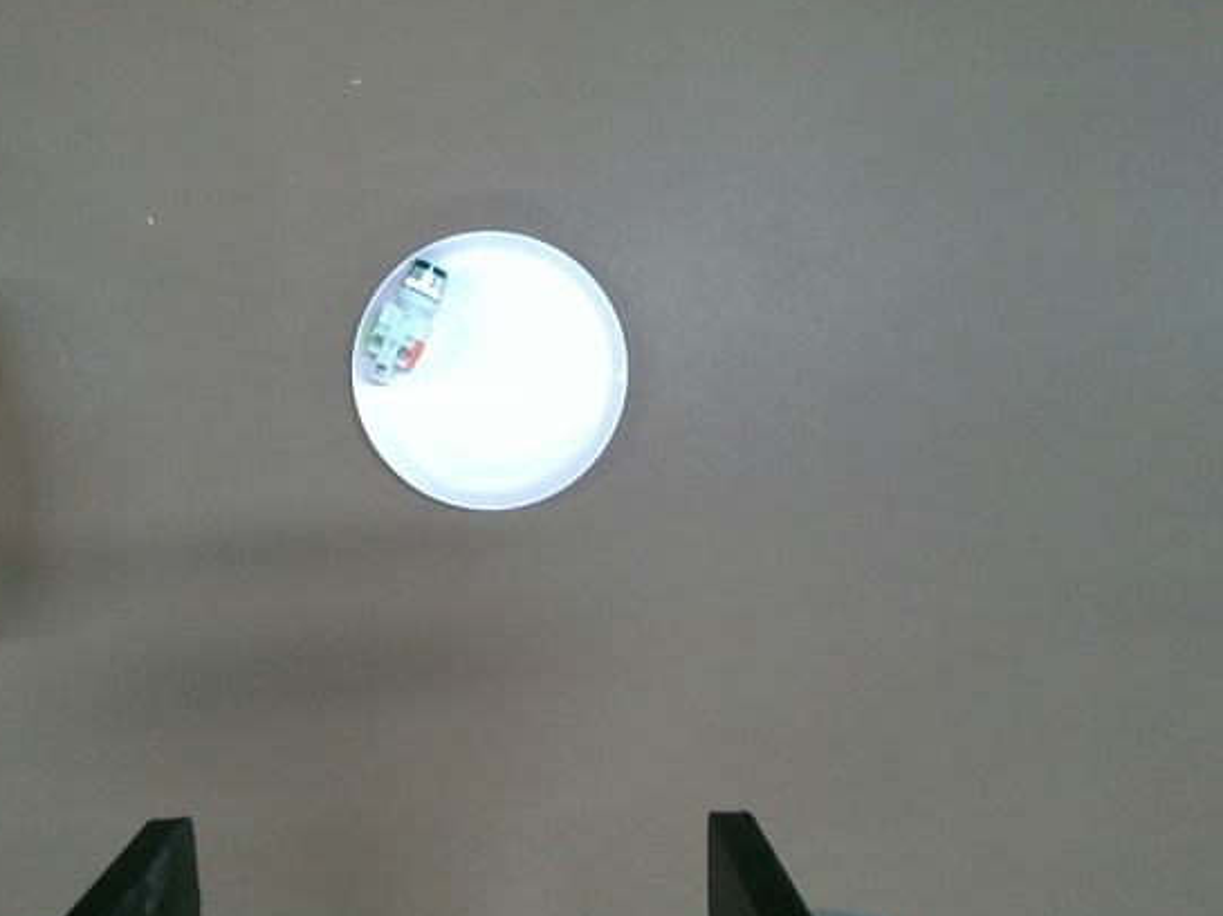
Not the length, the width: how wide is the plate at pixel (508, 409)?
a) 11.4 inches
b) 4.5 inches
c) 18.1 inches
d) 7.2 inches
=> d)
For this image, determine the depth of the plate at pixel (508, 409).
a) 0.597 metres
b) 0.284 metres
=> a)
